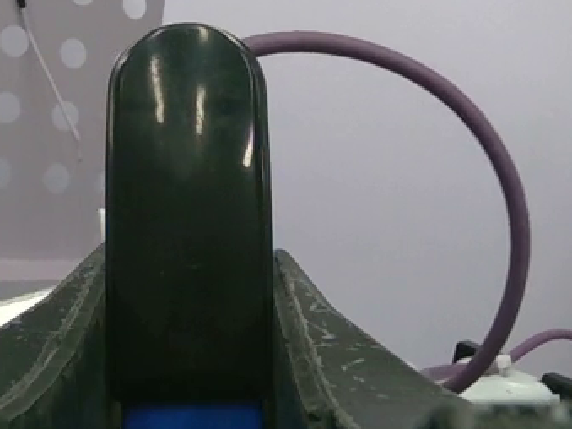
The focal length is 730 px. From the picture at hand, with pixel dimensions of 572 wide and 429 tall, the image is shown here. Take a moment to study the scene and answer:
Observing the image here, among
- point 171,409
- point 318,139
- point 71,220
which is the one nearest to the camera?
point 171,409

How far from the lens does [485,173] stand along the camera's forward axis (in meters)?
0.911

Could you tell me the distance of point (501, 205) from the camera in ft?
2.995

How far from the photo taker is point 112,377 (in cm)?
11.4

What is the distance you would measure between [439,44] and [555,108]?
0.164 metres

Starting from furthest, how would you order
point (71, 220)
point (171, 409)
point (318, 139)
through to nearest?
point (318, 139) > point (71, 220) > point (171, 409)

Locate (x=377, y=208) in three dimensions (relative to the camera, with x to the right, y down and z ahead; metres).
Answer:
(0.108, -0.008, 0.896)

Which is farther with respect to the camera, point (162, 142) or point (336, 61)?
point (336, 61)

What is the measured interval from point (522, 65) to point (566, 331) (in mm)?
323

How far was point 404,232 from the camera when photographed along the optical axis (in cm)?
90.0

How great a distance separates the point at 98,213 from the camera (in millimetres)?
519

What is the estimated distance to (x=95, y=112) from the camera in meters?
0.503

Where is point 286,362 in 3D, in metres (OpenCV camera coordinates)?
(0.000, 0.019, 0.095)

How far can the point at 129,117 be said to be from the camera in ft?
0.369

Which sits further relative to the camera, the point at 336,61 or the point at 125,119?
the point at 336,61

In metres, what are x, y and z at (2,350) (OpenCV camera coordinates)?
(-0.035, 0.017, 0.088)

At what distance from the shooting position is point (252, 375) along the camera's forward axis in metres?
0.108

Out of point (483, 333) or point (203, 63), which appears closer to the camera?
point (203, 63)

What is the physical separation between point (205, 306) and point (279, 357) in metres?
0.013

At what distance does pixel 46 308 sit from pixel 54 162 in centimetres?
40.6

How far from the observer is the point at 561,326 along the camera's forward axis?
926mm

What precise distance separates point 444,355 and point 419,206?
18.1 cm
